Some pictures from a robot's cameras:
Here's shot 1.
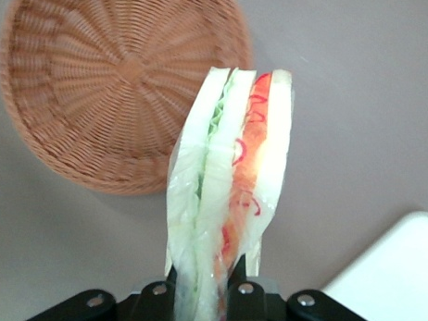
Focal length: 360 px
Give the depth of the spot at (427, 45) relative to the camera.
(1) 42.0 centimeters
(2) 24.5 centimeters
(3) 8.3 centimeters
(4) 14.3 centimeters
1
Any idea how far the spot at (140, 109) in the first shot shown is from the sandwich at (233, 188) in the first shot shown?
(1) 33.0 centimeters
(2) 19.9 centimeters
1
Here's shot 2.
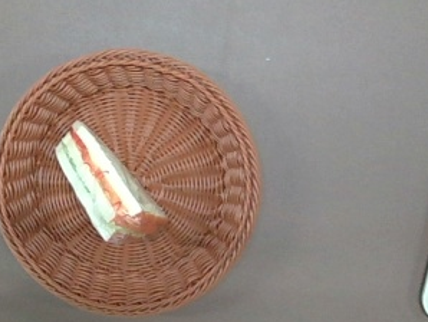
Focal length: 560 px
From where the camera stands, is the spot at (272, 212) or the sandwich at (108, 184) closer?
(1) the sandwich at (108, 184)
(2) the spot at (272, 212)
1
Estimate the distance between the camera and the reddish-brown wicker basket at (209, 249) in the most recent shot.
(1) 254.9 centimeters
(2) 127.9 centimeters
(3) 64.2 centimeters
3
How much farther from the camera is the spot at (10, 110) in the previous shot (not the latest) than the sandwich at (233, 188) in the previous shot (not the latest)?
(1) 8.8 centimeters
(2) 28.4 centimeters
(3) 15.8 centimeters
2
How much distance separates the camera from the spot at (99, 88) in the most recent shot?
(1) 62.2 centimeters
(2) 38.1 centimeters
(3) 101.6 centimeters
1
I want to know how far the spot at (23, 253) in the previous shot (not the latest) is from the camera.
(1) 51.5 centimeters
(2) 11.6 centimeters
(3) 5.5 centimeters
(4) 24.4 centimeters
1
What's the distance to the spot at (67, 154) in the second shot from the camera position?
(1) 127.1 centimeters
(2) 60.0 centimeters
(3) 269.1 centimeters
2
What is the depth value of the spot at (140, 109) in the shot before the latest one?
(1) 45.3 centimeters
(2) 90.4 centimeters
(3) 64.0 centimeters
1
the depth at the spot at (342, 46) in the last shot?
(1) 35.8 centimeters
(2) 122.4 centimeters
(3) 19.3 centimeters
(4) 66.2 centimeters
4
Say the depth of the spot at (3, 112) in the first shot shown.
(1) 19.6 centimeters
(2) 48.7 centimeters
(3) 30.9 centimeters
2
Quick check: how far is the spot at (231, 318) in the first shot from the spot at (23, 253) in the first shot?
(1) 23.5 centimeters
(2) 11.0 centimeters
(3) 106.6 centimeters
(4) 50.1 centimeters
4
